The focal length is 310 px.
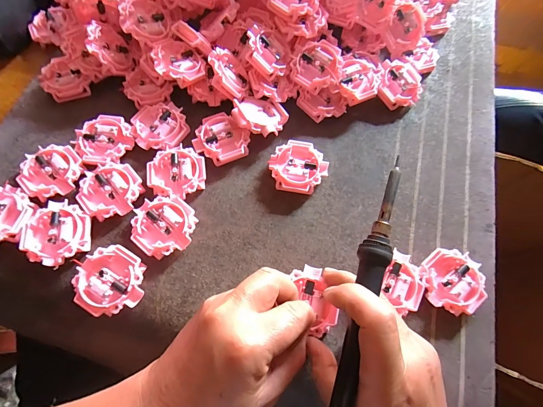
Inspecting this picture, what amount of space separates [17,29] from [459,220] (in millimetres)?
512

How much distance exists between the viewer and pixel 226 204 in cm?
29.0

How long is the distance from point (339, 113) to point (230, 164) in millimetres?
127

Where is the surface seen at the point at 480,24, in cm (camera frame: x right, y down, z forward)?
(27.4, -23.5, 40.1)

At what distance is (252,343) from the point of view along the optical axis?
0.17m

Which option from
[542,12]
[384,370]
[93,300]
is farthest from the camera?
[542,12]

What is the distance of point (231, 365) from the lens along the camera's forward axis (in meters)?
0.17

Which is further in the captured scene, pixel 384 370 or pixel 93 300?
pixel 93 300

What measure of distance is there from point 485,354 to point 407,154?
0.19 metres

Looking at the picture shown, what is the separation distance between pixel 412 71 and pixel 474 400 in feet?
1.04

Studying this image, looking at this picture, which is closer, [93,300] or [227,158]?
[93,300]

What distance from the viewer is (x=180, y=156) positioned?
290mm

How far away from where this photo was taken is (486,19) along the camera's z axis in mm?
405

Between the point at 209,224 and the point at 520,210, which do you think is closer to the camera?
the point at 209,224

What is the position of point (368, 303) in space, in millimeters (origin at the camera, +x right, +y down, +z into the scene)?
(56, 58, 178)

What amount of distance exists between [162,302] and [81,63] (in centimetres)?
25.9

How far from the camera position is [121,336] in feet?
0.84

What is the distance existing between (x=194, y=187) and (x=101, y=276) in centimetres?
10.4

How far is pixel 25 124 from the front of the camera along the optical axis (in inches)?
12.25

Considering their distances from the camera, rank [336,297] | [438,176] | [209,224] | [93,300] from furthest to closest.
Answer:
[438,176] > [209,224] > [93,300] > [336,297]

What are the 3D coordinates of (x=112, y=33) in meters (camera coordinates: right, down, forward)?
(-0.170, -0.181, 0.327)

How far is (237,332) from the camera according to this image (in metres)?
0.18

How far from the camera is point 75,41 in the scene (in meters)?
0.32
